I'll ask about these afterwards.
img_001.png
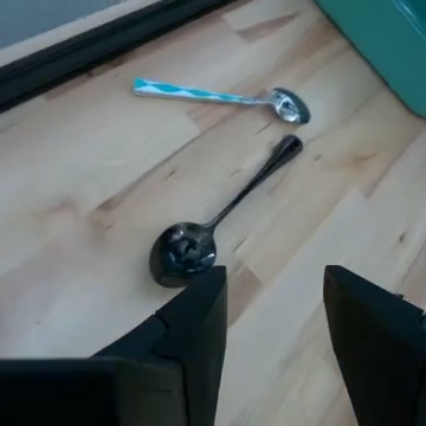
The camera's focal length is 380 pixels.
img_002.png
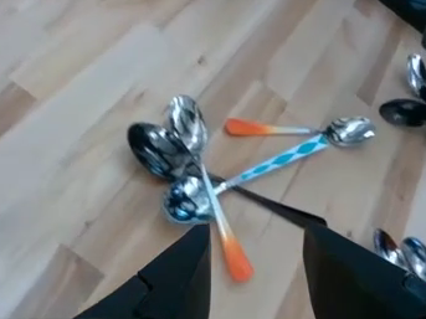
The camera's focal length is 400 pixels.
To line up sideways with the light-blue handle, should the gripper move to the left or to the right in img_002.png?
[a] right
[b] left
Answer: [a] right
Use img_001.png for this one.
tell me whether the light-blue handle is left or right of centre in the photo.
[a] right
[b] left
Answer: [b] left
